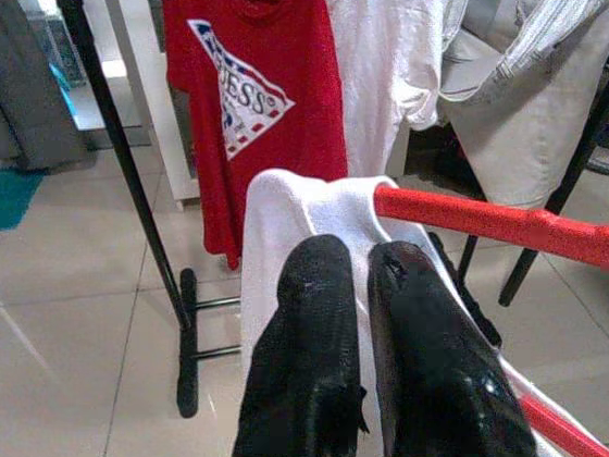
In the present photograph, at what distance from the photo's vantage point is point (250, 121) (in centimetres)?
66.2

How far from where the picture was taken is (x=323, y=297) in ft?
0.23

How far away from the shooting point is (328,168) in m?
0.61

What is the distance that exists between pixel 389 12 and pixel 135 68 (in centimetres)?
93.1

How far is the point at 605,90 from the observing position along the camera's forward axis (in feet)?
2.31

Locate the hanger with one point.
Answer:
(538, 233)

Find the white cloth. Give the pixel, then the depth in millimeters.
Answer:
(300, 200), 119 millimeters

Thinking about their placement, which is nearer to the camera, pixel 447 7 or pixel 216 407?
pixel 447 7

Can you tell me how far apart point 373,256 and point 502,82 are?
612 millimetres

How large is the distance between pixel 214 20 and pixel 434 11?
29.0cm

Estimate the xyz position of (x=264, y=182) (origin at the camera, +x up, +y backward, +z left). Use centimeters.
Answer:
(1.4, -13.4, 1.2)

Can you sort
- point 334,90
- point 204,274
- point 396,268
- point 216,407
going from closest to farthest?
point 396,268, point 334,90, point 216,407, point 204,274

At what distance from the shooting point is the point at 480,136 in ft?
2.50

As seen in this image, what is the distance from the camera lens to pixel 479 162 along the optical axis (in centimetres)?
77.3

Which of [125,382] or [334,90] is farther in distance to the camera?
[125,382]

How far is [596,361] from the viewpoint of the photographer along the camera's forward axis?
3.016 ft

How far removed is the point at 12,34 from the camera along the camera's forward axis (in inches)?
45.88

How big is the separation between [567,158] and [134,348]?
3.076ft

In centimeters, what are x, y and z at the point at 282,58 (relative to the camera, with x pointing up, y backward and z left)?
(22.1, -57.6, 2.8)
